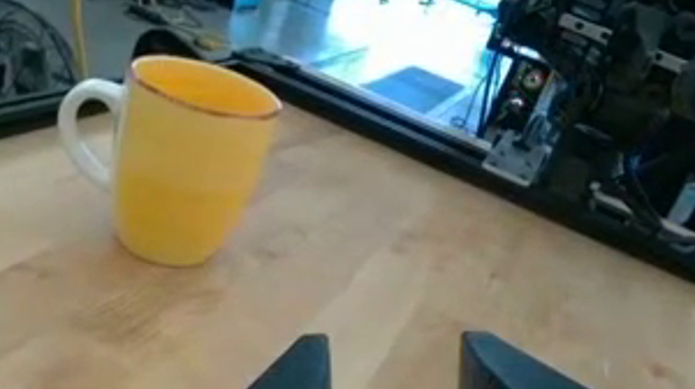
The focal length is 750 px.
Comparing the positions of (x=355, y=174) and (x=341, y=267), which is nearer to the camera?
(x=341, y=267)

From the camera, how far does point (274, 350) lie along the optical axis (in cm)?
39.3

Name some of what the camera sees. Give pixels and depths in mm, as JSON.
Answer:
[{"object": "mug", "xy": [181, 156], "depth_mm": 393}]

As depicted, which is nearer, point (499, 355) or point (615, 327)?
point (499, 355)

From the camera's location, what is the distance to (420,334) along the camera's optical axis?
46.0cm

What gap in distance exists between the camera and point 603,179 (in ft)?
2.45

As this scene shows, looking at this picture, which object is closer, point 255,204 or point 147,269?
point 147,269

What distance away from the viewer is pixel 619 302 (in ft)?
2.01

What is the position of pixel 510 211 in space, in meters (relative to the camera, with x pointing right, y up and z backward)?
(0.156, -0.017, -0.729)

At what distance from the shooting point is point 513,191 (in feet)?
2.47

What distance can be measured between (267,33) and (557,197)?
3.65 m

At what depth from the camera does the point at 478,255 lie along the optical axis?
60.2 centimetres

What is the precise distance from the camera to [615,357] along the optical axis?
0.52 meters

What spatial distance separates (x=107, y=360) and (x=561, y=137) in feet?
1.72

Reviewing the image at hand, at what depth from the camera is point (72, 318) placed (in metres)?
0.36

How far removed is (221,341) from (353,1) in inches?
189.49

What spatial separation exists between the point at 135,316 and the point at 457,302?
0.752ft

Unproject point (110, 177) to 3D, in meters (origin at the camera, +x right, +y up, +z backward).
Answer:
(-0.137, 0.010, -0.429)
